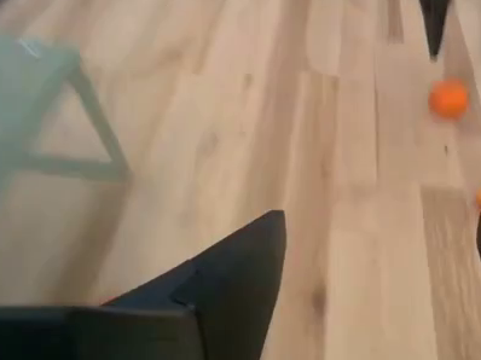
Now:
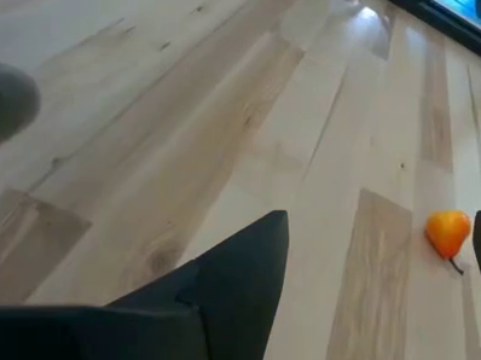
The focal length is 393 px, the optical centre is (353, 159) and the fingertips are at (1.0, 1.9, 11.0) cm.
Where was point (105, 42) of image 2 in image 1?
[208, 152]
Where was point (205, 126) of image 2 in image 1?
[299, 193]
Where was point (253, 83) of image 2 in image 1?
[314, 138]
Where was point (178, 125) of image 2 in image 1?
[283, 201]
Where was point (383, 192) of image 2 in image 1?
[437, 182]
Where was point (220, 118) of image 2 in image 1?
[306, 181]
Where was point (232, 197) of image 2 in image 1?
[339, 239]
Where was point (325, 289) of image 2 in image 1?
[420, 280]
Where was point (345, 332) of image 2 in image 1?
[441, 305]
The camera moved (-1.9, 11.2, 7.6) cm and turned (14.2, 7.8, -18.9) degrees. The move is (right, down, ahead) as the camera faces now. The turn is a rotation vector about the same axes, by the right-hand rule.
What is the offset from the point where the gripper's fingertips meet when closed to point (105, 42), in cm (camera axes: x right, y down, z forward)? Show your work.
In image 1: (208, 152)
Lens distortion: small
Corrected for the turn = (208, 152) rotated by (-14.2, -7.8, 18.9) degrees = (137, 192)
Shift in y = 192 - 42 = 150 px
Pixels from centre = 192 - 159 = 33 px
Depth = (focal length × move down - pixels from centre × move ahead) / shift = (393 × 11.2 - 33 × 7.6) / 150 = (4401.6 - 250.8) / 150 = 4150.8 / 150 = 27.7 cm
Right of the camera ≈ -17.7 cm
Down from the camera ≈ -8.4 cm
Offset = (right, down, depth) - fingertips = (-17.7, -8.4, 27.7) - (1.0, 1.9, 11.0) = (-18.7, -10.3, 16.7) cm
Would closing now pinch that exact spot? no
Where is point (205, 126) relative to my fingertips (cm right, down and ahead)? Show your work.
In image 1: (299, 193)
Lens distortion: small
Corrected for the turn = (299, 193) rotated by (-14.2, -7.8, 18.9) degrees = (214, 266)
Shift in y = 266 - 126 = 140 px
Pixels from centre = 266 - 159 = 107 px
Depth = (focal length × move down - pixels from centre × move ahead) / shift = (393 × 11.2 - 107 × 7.6) / 140 = (4401.6 - 813.2) / 140 = 3588.4 / 140 = 25.6 cm
Right of the camera = (x - centre x) × depth / focal length = (205 - 353) × 25.6 / 393 = -9.6 cm
Down from the camera = (y - centre y) × depth / focal length = (126 - 159) × 25.6 / 393 = -2.1 cm
Offset = (right, down, depth) - fingertips = (-9.6, -2.1, 25.6) - (1.0, 1.9, 11.0) = (-10.6, -4.0, 14.6) cm
Would closing now pinch that exact spot? no
